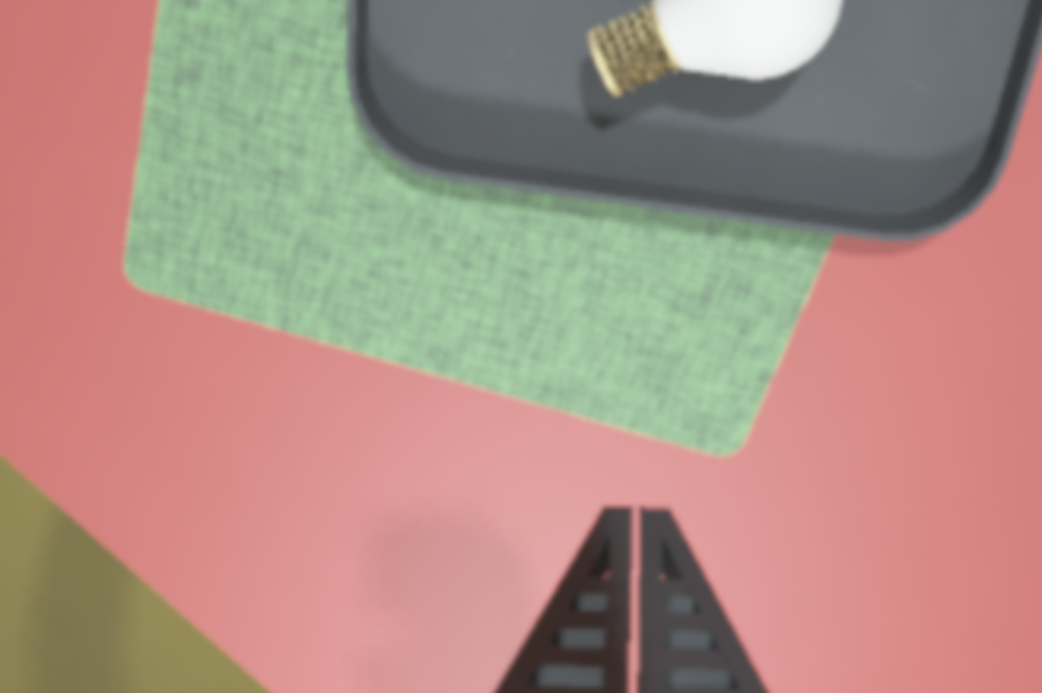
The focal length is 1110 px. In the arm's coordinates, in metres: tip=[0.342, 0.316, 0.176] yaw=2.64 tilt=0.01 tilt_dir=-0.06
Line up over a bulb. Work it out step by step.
Bulb: pixel (732, 4)
Spot straight below the gripper: (654, 61)
Offset right in the image: about 0.025 m
Offset up in the image: about 0.024 m
Image right, in the arm's axes = (cos(yaw), sin(yaw)) = (cos(2.64), sin(2.64)) = (-0.877, 0.481)
Image up, in the arm's axes = (-sin(yaw), cos(yaw)) = (-0.481, -0.877)
Move = offset right * image right + offset up * image up = 0.025 * (-0.877, 0.481) + 0.024 * (-0.481, -0.877) = (-0.033, -0.009) m
Target = tip + move = (0.342, 0.316) + (-0.033, -0.009) = (0.309, 0.307) m
Distance to move = sqrt((-0.033)^2 + (-0.009)^2) = 0.034 m
Already lined up (within 0.02 m)? 0.034 >= 0.02, so no
